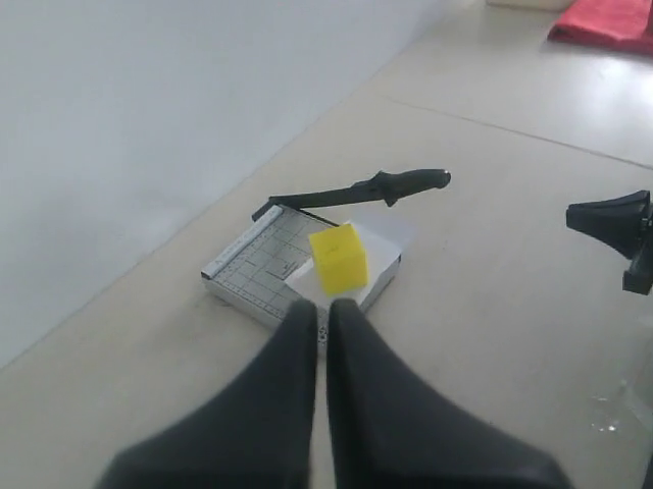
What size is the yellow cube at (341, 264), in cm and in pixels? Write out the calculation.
Actual size ≈ 8.6 cm
Opposite edges: (331, 228), (348, 289)
Apparent size = √((348 - 331)² + (289 - 228)²) = 63 px
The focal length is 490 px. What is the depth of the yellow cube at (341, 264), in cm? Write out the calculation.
Distance from the camera = focal length × actual size / apparent size = 490 × 8.6 / 63 = 66.9 cm
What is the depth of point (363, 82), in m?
1.117
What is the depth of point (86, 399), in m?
0.627
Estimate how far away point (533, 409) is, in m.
0.558
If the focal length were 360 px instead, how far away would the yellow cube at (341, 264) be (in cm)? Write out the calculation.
Distance from the camera = focal length × actual size / apparent size = 360 × 8.6 / 63 = 49.1 cm
